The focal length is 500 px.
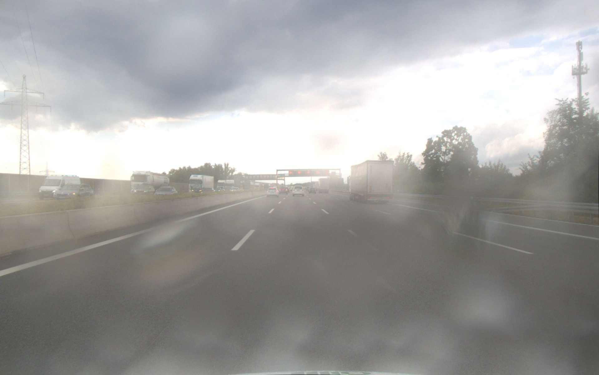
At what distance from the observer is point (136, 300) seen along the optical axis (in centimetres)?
682

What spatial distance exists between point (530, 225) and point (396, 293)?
613 inches

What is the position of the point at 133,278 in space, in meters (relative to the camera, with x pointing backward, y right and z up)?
(-8.27, -2.80, -1.48)

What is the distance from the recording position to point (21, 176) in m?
66.0

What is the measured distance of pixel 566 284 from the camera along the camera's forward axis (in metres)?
8.04

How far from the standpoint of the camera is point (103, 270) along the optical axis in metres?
9.08

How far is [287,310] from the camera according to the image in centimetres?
630

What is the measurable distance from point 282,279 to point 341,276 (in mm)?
1043

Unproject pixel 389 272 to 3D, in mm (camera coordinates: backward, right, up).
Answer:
(-9001, 1523, -1497)

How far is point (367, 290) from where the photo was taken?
293 inches

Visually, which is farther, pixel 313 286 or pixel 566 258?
pixel 566 258

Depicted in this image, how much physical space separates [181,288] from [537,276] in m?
6.04

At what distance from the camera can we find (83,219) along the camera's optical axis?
15.3 metres

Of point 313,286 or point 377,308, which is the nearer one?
point 377,308

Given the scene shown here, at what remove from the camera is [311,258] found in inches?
418

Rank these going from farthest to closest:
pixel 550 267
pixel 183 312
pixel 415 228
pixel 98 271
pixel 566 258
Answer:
pixel 415 228 → pixel 566 258 → pixel 550 267 → pixel 98 271 → pixel 183 312

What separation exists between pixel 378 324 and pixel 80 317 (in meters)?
3.47

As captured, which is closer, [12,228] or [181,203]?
[12,228]

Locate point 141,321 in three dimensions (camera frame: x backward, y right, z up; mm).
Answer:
(-5803, -1878, -1505)

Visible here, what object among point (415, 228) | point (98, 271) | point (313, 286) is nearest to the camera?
point (313, 286)

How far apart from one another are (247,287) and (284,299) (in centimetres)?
93

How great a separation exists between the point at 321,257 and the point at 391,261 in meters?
1.54

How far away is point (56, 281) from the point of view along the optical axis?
324 inches
